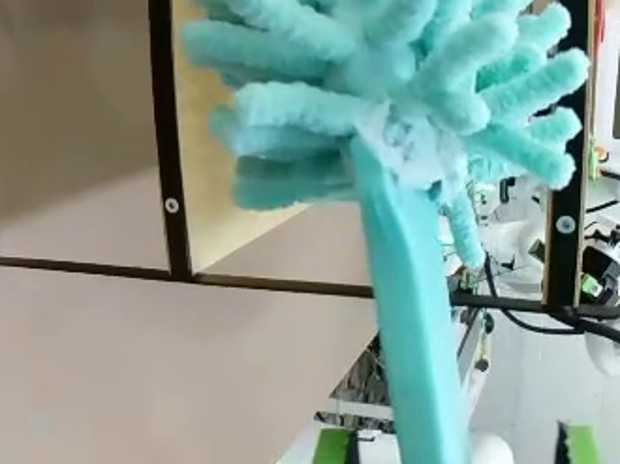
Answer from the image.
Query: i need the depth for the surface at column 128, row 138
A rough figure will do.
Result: about 52 centimetres
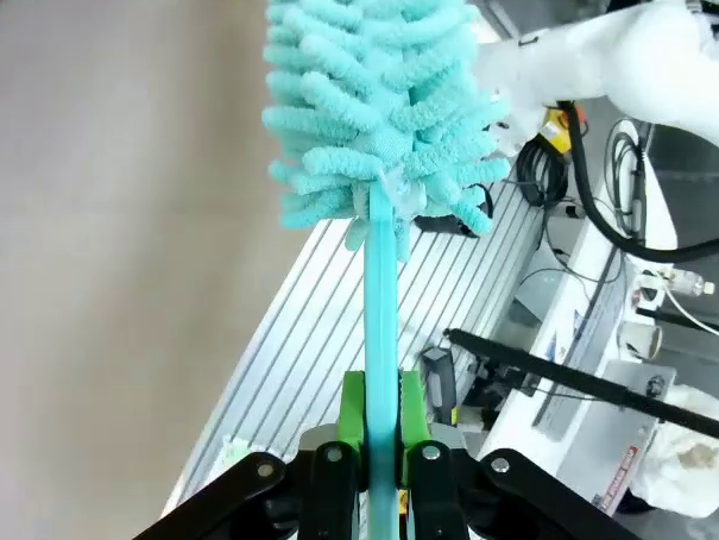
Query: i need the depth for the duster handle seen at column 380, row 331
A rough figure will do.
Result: about 12 centimetres
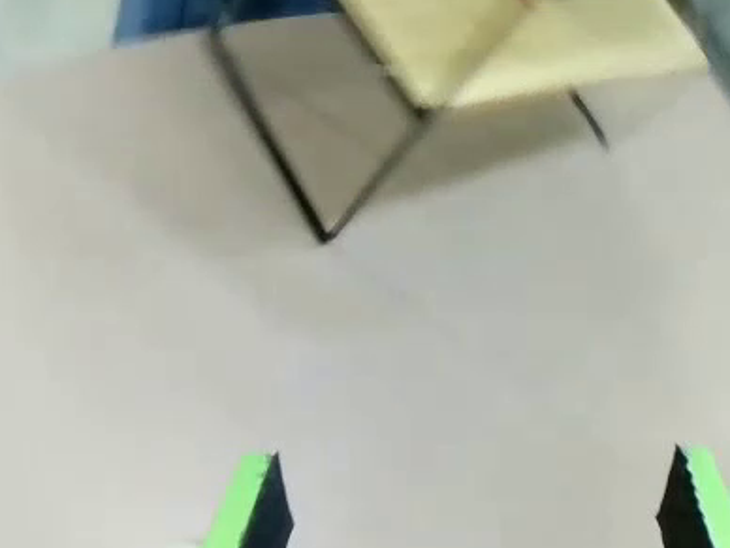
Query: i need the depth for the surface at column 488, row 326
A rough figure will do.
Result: about 54 centimetres
